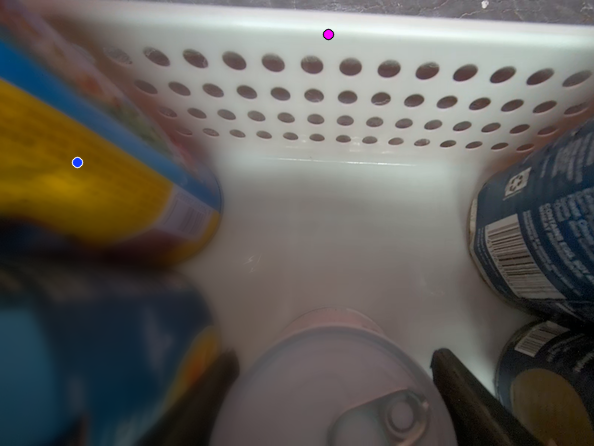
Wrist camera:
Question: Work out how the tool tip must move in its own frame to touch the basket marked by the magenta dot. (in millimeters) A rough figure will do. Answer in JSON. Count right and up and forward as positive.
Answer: {"right_mm": -2, "up_mm": 103, "forward_mm": 41}

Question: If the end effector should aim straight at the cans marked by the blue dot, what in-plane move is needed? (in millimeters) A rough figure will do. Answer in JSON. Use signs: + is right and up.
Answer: {"right_mm": -66, "up_mm": 72}

